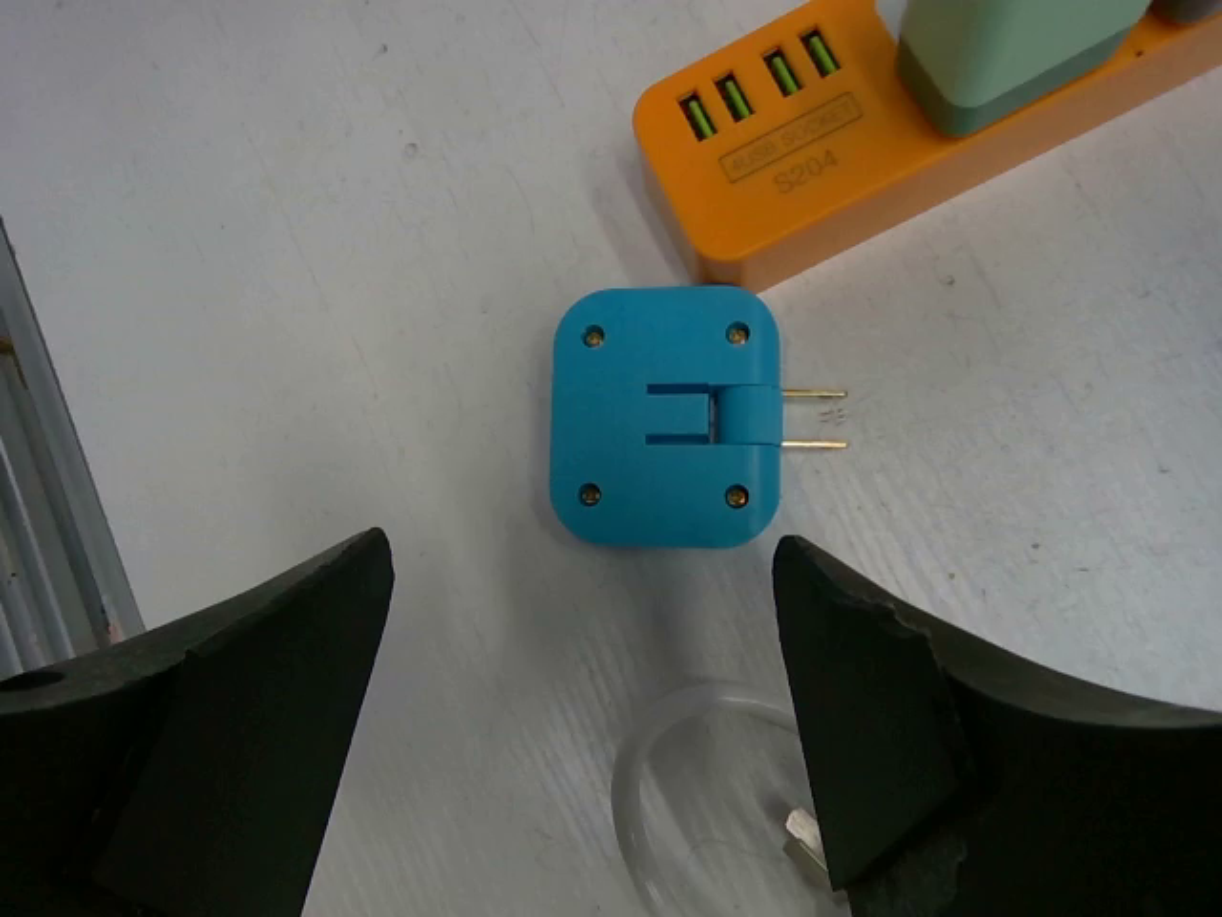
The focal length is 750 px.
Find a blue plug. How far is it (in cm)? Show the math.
Location: (665, 417)
Edges: (666, 287), (666, 547)
Size in the image = 547 - 287 = 260 px
True size ~ 6.4 cm
Distance from the camera = focal length * true size / size in the image = 750 * 6.4 / 260 = 18.5 cm
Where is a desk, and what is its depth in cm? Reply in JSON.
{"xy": [287, 230], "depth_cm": 22.4}
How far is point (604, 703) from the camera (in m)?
0.194
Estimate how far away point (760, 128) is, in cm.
17.1
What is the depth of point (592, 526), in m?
0.183
